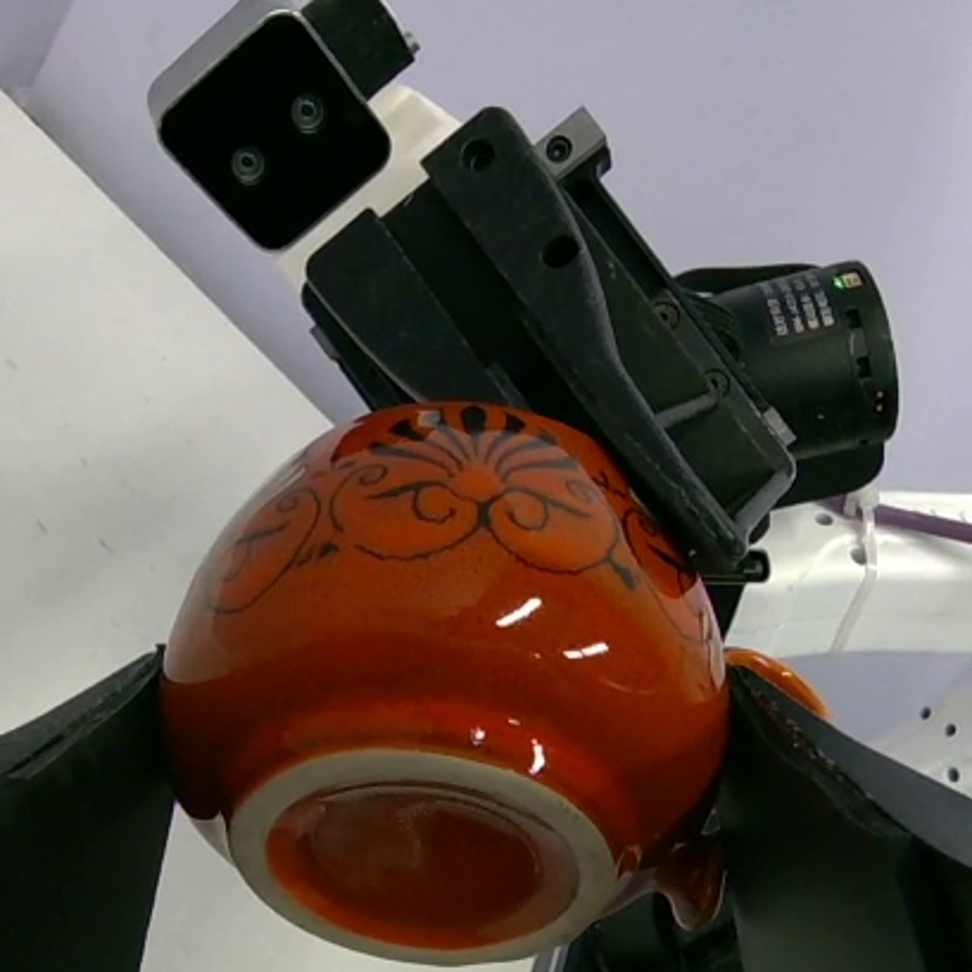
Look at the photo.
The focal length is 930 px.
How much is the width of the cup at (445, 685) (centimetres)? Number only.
7.5

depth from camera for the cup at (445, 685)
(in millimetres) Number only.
107

